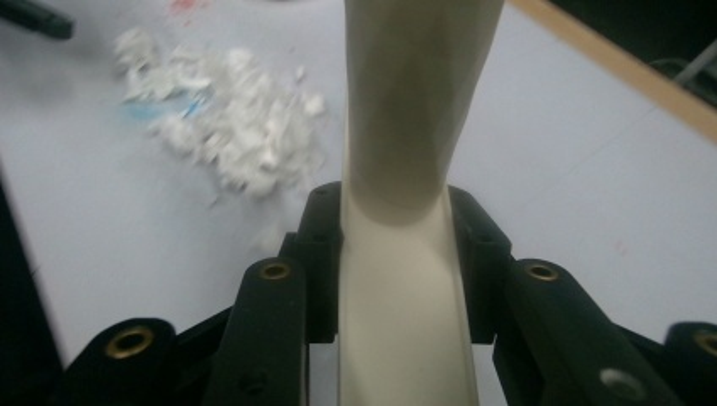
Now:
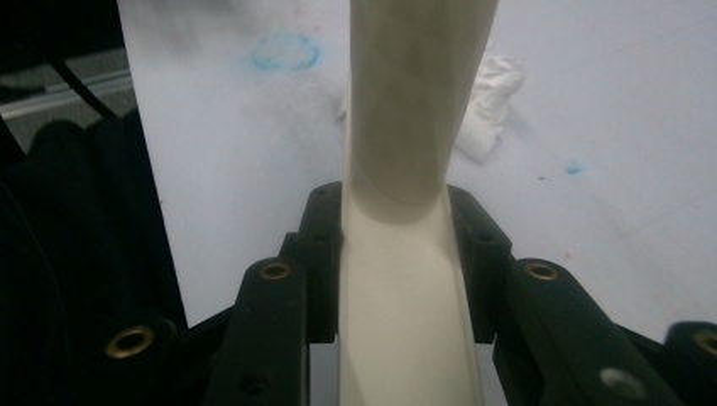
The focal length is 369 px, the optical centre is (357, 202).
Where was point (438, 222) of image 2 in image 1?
moved
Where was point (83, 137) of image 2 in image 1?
out of view
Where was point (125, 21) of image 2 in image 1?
out of view
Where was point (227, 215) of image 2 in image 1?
[112, 273]
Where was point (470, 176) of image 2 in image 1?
hidden
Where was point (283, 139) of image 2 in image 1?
[166, 189]
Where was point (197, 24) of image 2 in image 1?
[64, 72]
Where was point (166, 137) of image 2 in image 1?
[37, 199]
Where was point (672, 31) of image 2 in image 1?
[506, 61]
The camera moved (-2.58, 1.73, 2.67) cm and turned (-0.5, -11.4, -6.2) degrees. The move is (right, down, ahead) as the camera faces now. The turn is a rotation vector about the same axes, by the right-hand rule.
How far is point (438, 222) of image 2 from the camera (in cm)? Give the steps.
Match in image 1: it moved, so can't triangulate
Depth by eye ≈ 9.3 cm
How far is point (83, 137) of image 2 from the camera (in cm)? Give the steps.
Match in image 1: out of view, so can't triangulate
Depth by eye ≈ 29.6 cm
